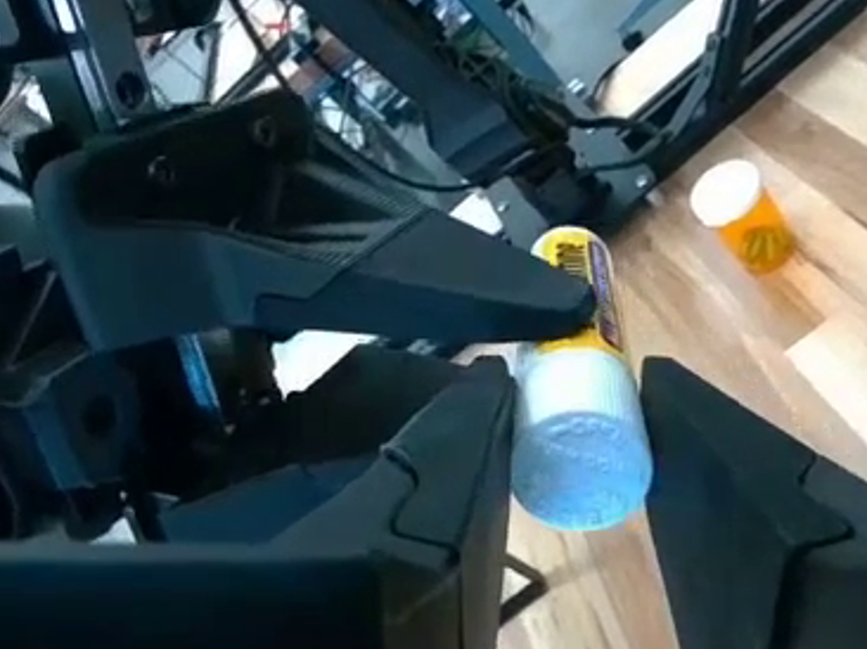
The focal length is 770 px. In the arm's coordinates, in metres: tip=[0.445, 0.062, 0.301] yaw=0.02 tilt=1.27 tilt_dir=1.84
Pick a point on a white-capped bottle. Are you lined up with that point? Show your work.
White-capped bottle: pixel (581, 451)
Going straight down, the gripper lands: right of the picture
Offset right in the picture ≈ 0.002 m
Offset up in the picture ≈ -0.012 m
Picture right, in the arm's axes = (cos(yaw), sin(yaw)) = (cos(0.02), sin(0.02)) = (1.000, 0.020)
Picture up, in the arm's axes = (-sin(yaw), cos(yaw)) = (-0.020, 1.000)
Move = offset right × picture right + offset up × picture up = 0.002 × (1.000, 0.020) + (-0.012) × (-0.020, 1.000) = (0.002, -0.012) m
New position = tip + move = (0.445, 0.062) + (0.002, -0.012) = (0.447, 0.050) m
Distance to move = √(0.002² + (-0.012)²) = 0.012 m
Lined up (within 0.02 m)? 0.012 < 0.02, so yes
